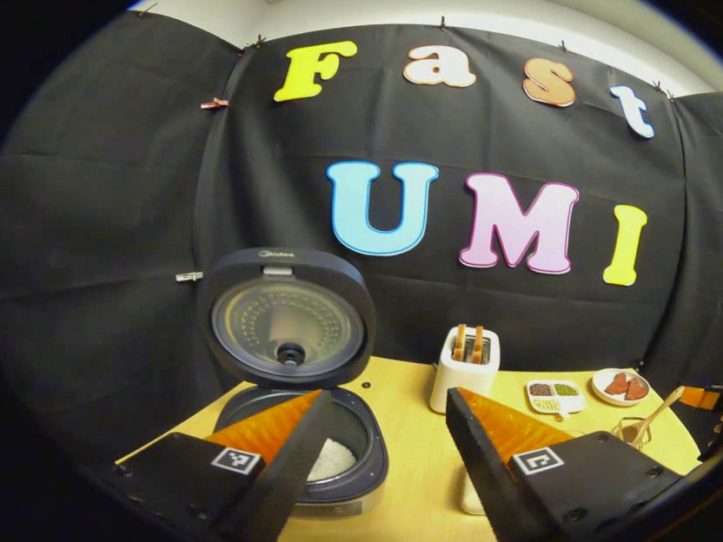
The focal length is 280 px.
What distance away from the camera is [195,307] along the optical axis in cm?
88.1

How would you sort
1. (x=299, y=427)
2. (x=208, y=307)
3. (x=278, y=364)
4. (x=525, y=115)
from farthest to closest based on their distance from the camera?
(x=525, y=115)
(x=278, y=364)
(x=208, y=307)
(x=299, y=427)

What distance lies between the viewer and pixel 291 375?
384 millimetres

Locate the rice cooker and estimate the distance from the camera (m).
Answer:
(289, 313), 0.338 m

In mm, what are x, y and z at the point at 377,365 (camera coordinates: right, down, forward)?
(40, 299, 733)

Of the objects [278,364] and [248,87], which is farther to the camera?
[248,87]

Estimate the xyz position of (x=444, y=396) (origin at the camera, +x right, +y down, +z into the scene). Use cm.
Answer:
(16.3, 29.4, 49.7)

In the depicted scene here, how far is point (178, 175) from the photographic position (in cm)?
73.7

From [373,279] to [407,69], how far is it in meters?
0.80

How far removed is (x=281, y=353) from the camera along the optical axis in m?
0.37

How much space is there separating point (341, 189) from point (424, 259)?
0.33 metres

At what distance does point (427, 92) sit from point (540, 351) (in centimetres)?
97.9

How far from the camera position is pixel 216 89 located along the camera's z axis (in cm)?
75.1

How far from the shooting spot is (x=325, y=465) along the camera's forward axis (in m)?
0.33

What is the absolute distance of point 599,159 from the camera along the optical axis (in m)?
0.54

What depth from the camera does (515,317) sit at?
692mm

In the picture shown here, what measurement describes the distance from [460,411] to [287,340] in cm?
29.6

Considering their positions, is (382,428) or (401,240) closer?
(382,428)
